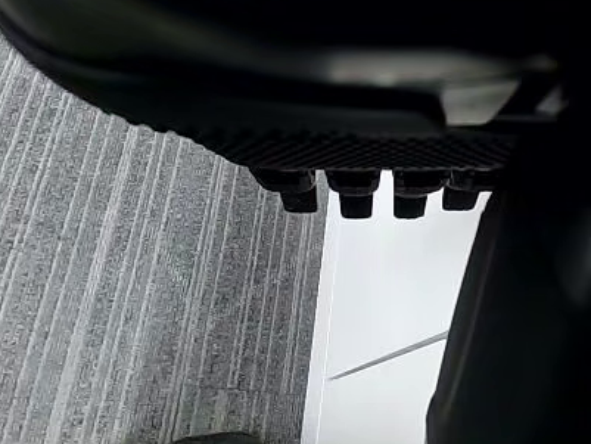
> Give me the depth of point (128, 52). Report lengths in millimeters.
60
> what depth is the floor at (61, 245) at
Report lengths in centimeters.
62.6
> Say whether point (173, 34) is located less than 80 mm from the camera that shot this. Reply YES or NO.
YES.
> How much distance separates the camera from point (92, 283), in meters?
0.613
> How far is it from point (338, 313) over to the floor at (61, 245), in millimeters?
366
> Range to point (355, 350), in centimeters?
42.6
